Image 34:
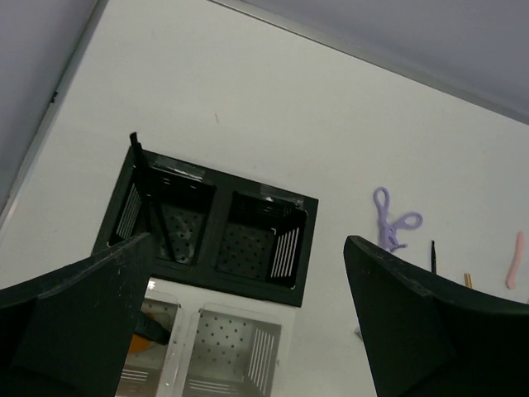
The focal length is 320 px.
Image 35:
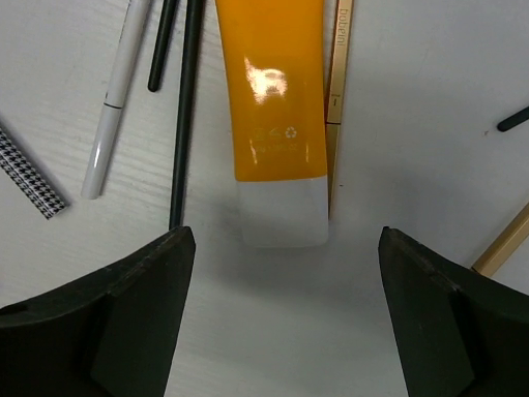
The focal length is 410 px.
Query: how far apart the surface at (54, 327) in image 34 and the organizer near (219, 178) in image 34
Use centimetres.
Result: 22.8
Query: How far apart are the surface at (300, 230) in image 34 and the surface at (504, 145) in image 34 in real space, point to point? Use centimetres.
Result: 49.7
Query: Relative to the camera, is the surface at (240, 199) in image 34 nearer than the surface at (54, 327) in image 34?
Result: no
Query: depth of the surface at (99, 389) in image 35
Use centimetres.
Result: 8.2
